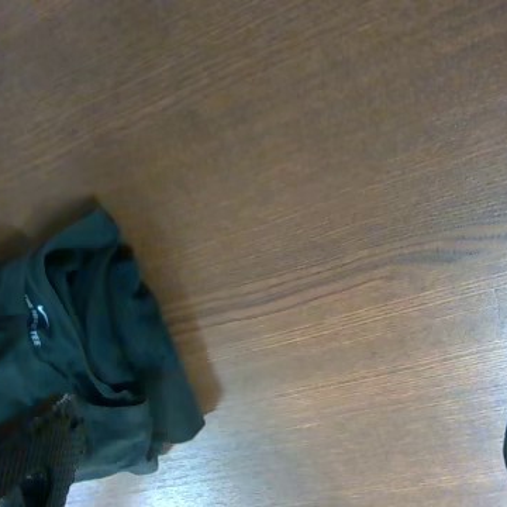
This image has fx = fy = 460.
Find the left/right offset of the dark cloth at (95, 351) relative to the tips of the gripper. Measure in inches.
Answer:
6.2 inches to the left
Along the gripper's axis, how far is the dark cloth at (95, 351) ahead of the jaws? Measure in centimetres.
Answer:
22.0 centimetres
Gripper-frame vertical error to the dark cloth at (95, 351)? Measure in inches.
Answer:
5.8 inches down
